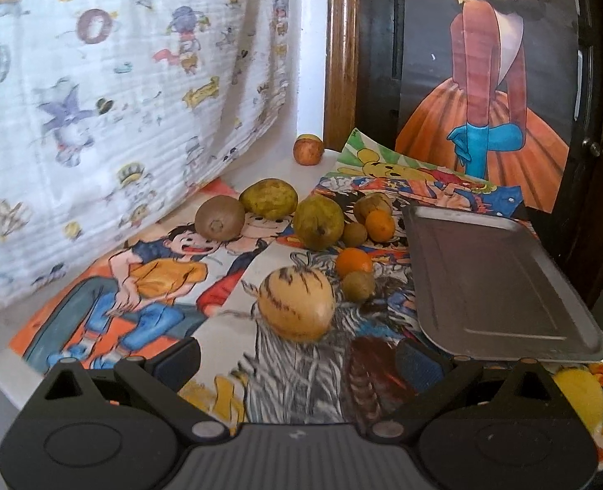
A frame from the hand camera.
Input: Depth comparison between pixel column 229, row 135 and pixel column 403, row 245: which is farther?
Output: Pixel column 229, row 135.
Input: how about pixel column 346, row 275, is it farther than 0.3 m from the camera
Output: No.
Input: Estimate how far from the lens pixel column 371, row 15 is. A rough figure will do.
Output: 0.71 m.
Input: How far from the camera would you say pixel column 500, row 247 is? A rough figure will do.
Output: 0.35 m.
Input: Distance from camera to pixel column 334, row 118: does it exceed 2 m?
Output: No.
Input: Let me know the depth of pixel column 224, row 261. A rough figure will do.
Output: 0.30 m.
